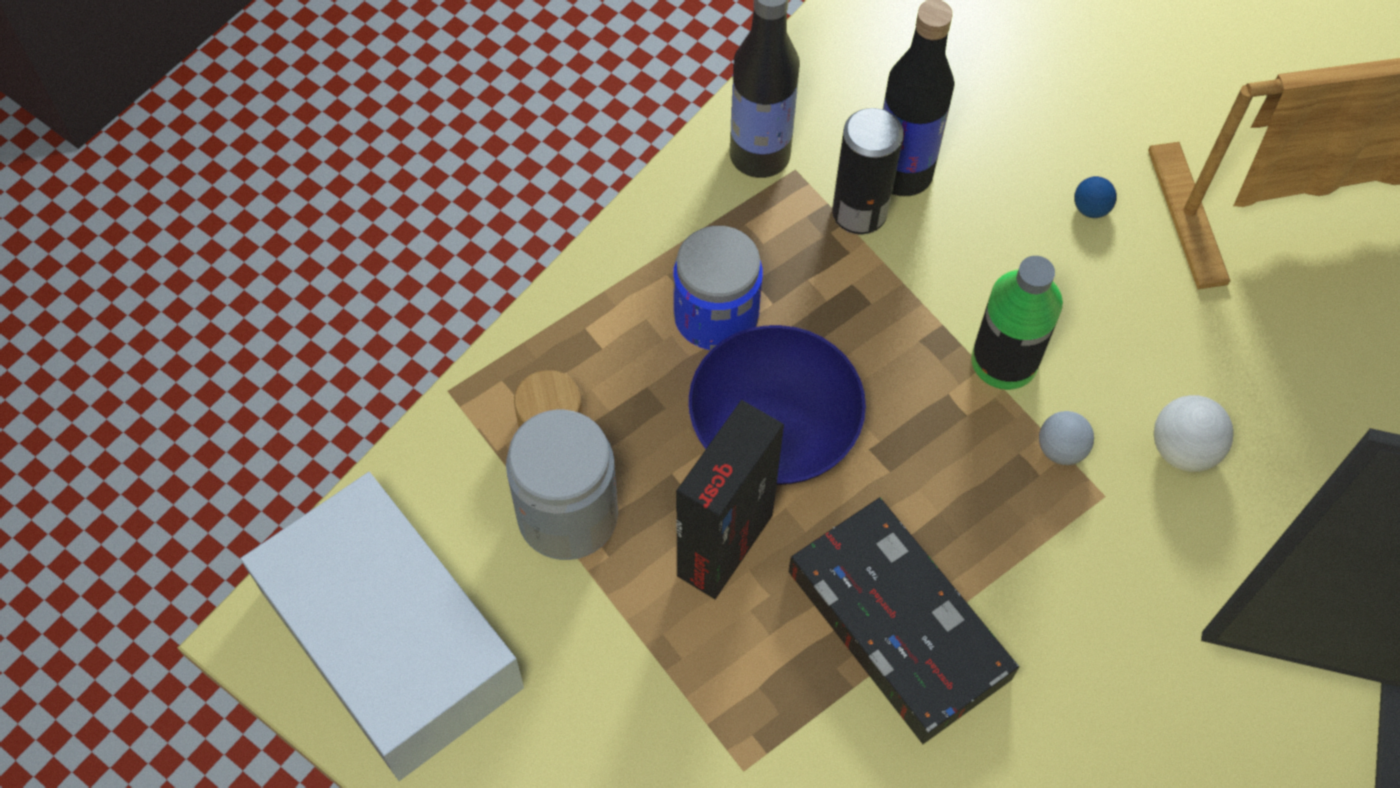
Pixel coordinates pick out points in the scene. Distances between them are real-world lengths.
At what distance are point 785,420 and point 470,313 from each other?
93.1 centimetres

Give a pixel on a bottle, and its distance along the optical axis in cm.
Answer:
(1017, 325), 141.5 cm

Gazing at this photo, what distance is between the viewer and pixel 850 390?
1.478 meters

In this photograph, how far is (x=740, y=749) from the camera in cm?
135.8

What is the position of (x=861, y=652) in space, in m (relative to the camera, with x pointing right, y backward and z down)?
(0.132, -1.369, 0.211)

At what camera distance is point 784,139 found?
5.158ft

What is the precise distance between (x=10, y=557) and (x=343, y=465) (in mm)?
434

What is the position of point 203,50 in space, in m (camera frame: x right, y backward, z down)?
(-0.748, -2.528, -0.518)

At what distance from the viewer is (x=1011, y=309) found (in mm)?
1412

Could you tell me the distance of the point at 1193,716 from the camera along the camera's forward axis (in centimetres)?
137.4

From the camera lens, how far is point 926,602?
137.8cm

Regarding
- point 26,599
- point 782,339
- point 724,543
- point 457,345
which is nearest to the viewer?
point 724,543

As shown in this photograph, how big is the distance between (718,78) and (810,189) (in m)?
0.950

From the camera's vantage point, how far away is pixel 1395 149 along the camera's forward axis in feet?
5.022

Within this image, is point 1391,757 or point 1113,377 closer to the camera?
point 1391,757

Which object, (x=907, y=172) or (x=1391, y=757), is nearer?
(x=1391, y=757)

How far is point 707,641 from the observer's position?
4.591 feet

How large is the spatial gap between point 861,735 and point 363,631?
0.409 metres
